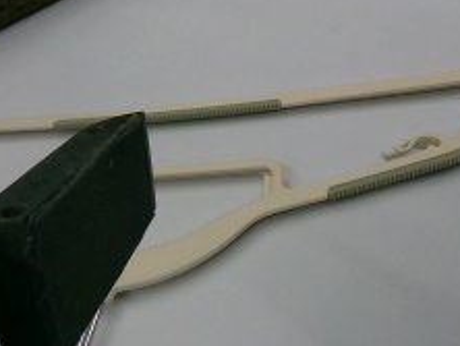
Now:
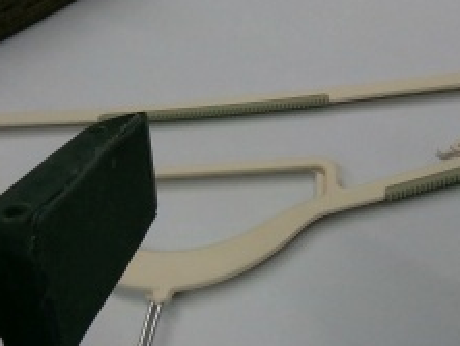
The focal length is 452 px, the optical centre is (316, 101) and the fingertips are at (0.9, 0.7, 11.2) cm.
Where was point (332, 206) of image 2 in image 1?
[276, 206]
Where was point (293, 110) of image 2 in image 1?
[246, 115]
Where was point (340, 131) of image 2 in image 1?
[290, 135]
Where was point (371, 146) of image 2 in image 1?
[319, 148]
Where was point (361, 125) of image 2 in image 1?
[311, 128]
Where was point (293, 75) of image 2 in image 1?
[248, 81]
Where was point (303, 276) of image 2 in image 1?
[244, 274]
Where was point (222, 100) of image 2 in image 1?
[177, 106]
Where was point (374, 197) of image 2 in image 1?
[316, 197]
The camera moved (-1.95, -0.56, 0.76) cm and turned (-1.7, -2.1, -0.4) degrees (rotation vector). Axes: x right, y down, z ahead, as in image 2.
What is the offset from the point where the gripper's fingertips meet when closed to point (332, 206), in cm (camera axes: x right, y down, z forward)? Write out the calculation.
Same point in image 1: (276, 206)
Lens distortion: small
Corrected for the turn = (276, 206) rotated by (1.7, 2.1, 0.4) degrees = (292, 191)
Shift in x = 292 - 332 = -40 px
Pixels from centre = 292 - 316 = -24 px
Depth = (focal length * move right - pixels from centre * move ahead) / shift = (452 * (-1.95) - (-24) * 0.76) / (-40) = (-881.4 - (-18.24)) / (-40) = -863.16 / (-40) = 21.6 cm
Right of the camera = (x - centre x) * depth / focal length = (332 - 316) * 21.6 / 452 = 0.8 cm
Down from the camera = (y - centre y) * depth / focal length = (206 - 101) * 21.6 / 452 = 5.0 cm
Offset = (right, down, depth) - fingertips = (0.8, 5.0, 21.6) - (0.9, 0.7, 11.2) = (-0.1, 4.3, 10.4) cm
Between the fingers? no
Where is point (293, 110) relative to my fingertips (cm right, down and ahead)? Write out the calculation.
Same point in image 1: (246, 115)
Lens distortion: small
Corrected for the turn = (246, 115) rotated by (1.7, 2.1, 0.4) degrees = (263, 101)
Shift in x = 263 - 293 = -30 px
Pixels from centre = 263 - 316 = -53 px
Depth = (focal length * move right - pixels from centre * move ahead) / shift = (452 * (-1.95) - (-53) * 0.76) / (-30) = (-881.4 - (-40.28)) / (-30) = -841.12 / (-30) = 28.0 cm
Right of the camera = (x - centre x) * depth / focal length = (293 - 316) * 28.0 / 452 = -1.4 cm
Down from the camera = (y - centre y) * depth / focal length = (110 - 101) * 28.0 / 452 = 0.6 cm
Offset = (right, down, depth) - fingertips = (-1.4, 0.6, 28.0) - (0.9, 0.7, 11.2) = (-2.3, -0.1, 16.8) cm
Between the fingers? no
